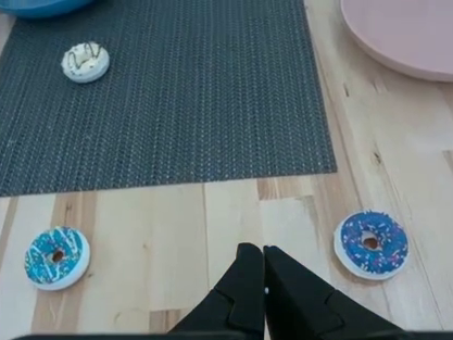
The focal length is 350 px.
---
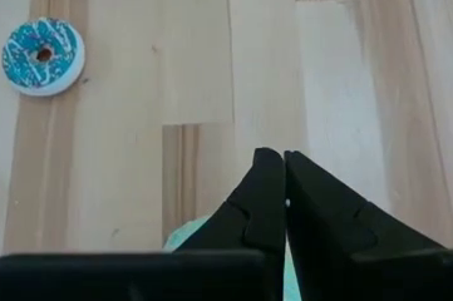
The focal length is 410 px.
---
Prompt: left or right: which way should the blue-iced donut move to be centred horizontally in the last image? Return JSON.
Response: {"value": "right"}

